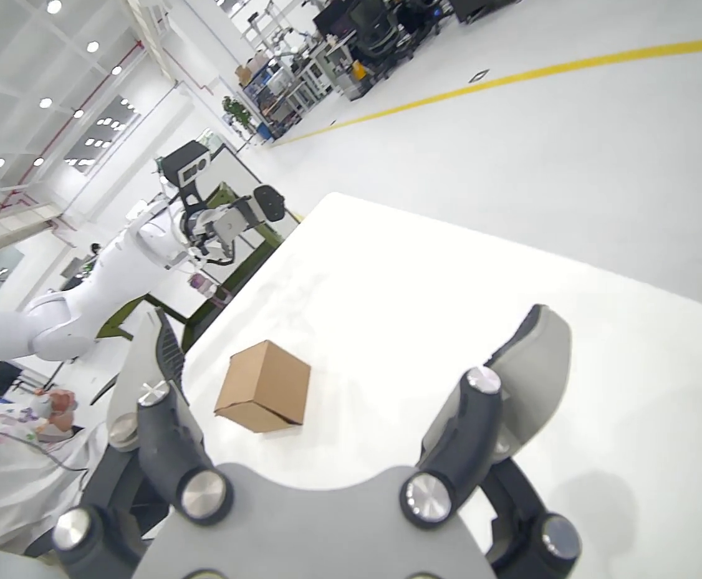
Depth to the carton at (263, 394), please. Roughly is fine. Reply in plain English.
The camera is separated from the carton at (263, 394) by 0.33 metres.

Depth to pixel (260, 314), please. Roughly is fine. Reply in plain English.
The camera is separated from pixel (260, 314) by 0.60 metres.

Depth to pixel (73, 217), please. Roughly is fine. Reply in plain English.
The camera is separated from pixel (73, 217) by 5.12 metres.

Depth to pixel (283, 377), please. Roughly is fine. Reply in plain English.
The camera is separated from pixel (283, 377) by 0.37 metres.

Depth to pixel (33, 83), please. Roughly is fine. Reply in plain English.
The camera is separated from pixel (33, 83) by 3.81 metres.

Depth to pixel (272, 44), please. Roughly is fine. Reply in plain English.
The camera is separated from pixel (272, 44) by 4.13 metres.

